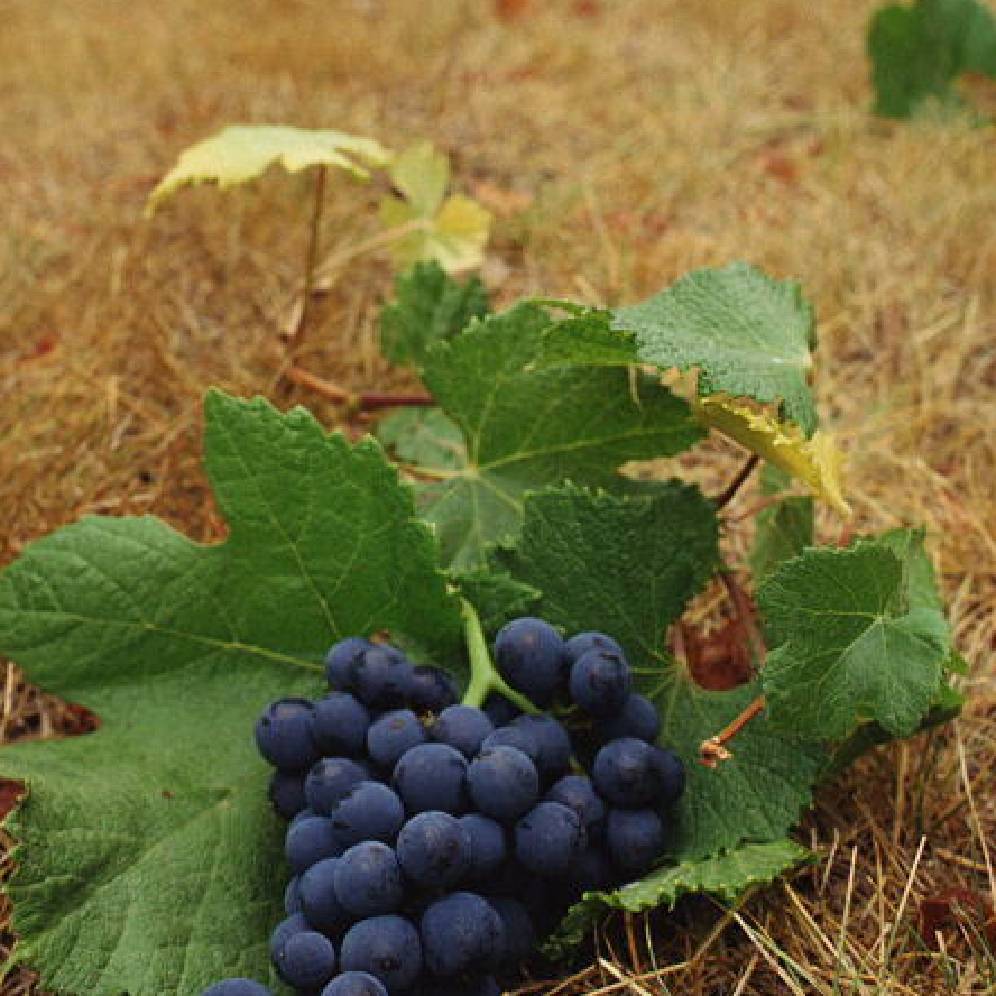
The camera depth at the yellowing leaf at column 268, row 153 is 0.531 metres.
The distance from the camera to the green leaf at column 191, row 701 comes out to 0.399 metres.
